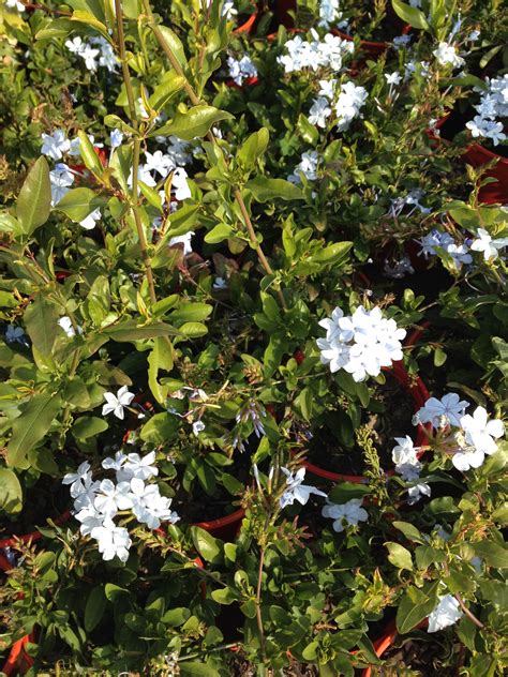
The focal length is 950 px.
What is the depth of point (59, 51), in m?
1.01
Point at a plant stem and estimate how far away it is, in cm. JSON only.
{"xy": [259, 604], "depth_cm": 69.8}
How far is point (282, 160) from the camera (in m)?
0.93
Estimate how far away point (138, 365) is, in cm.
80.0
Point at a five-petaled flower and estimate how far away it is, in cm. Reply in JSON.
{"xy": [345, 513], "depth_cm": 73.9}
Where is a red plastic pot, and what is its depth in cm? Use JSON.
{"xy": [420, 436], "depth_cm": 79.2}
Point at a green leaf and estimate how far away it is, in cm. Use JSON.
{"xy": [193, 122], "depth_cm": 62.5}
